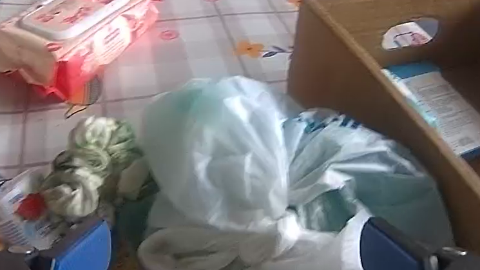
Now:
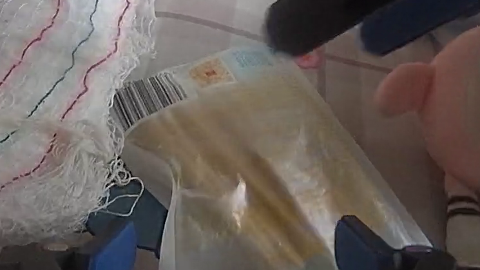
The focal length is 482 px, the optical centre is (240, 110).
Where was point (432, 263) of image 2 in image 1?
on the gripper
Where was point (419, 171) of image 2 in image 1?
out of view
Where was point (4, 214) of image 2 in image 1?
out of view
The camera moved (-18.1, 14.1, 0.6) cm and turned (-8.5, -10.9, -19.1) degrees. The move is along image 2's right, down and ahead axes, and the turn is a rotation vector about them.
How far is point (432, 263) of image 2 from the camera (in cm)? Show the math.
Match in image 1: it moves with the camera, so can't triangulate
Depth ~ 9.1 cm
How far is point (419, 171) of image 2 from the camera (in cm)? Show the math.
Match in image 1: out of view, so can't triangulate
Depth ~ 23.1 cm
